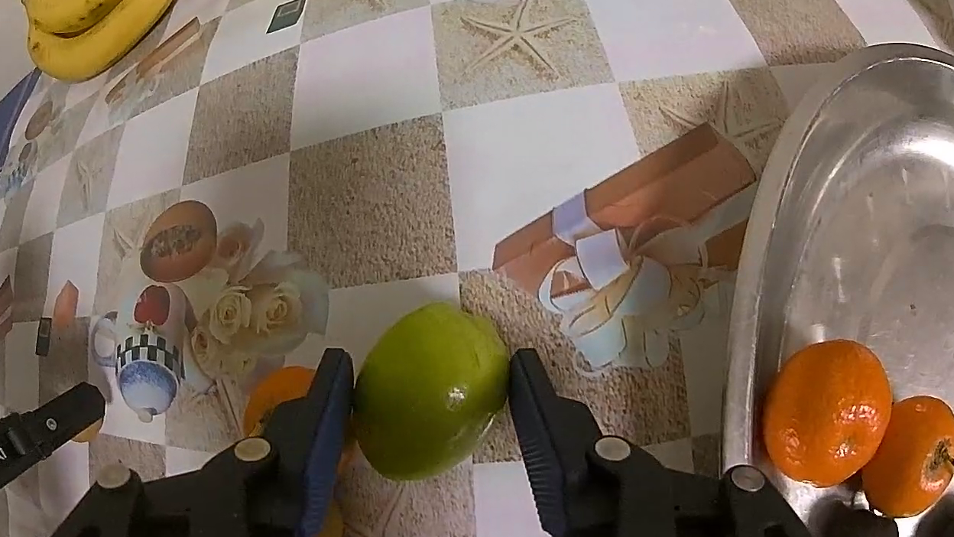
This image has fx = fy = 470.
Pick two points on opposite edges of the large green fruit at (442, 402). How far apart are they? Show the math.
True size: about 3.6 cm
Opposite edges: (368, 354), (486, 431)
Apparent size = sqrt((486 - 368)^2 + (431 - 354)^2) = 141 px
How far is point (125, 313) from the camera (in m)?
0.20
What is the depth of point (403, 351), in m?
0.11
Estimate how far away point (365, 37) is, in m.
0.20
